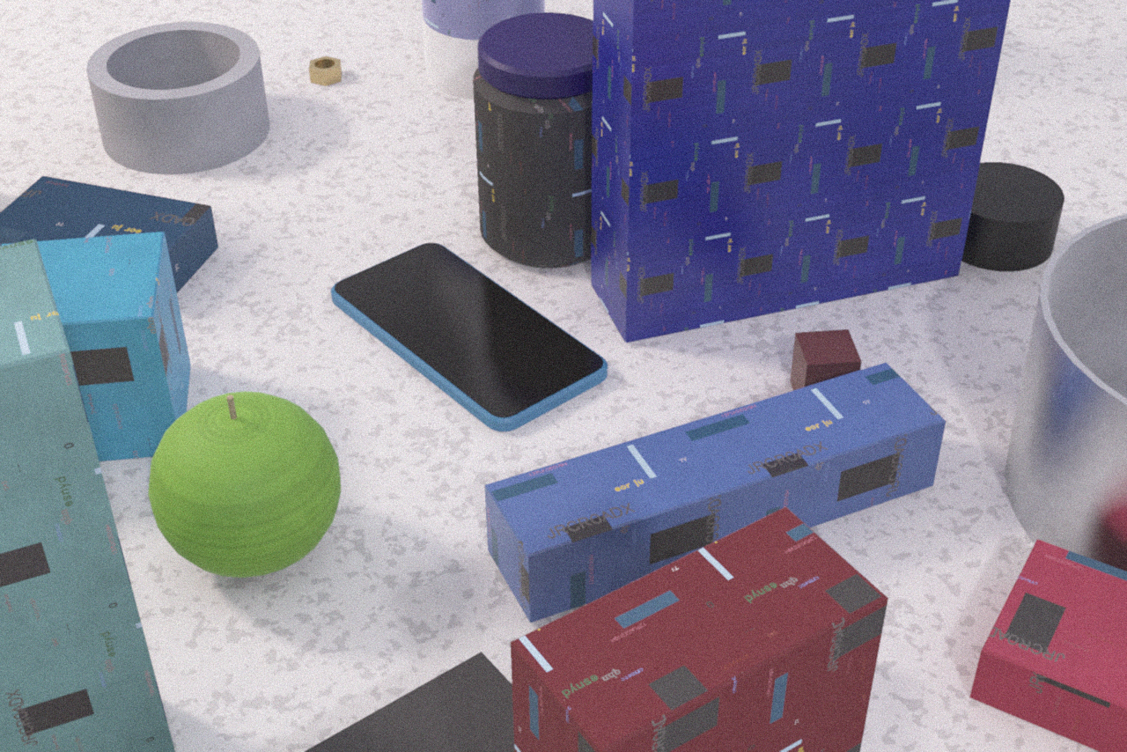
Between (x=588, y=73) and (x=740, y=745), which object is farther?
(x=588, y=73)

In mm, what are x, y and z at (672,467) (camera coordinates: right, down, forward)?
(44, 37, 610)

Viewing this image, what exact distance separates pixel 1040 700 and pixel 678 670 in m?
0.256

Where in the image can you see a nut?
(325, 70)

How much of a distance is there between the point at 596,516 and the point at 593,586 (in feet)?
0.101

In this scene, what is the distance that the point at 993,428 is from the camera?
27.02 inches

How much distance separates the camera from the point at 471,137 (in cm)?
89.7

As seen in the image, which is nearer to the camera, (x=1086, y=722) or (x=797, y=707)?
(x=797, y=707)

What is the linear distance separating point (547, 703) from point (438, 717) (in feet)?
0.560

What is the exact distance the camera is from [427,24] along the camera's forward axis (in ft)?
3.031

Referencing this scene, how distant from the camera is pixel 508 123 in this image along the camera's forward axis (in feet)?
2.412

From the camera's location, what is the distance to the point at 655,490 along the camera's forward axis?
23.57 inches

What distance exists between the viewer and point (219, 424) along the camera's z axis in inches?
22.97

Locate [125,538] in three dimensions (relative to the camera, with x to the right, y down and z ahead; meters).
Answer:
(-0.184, 0.068, 0.634)

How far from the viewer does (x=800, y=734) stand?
1.222 feet

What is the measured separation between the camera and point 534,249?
77.5 cm

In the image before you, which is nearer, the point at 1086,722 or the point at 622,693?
the point at 622,693

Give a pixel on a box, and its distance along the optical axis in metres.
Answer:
(708, 485), 0.601 metres

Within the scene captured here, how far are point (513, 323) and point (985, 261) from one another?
0.818ft
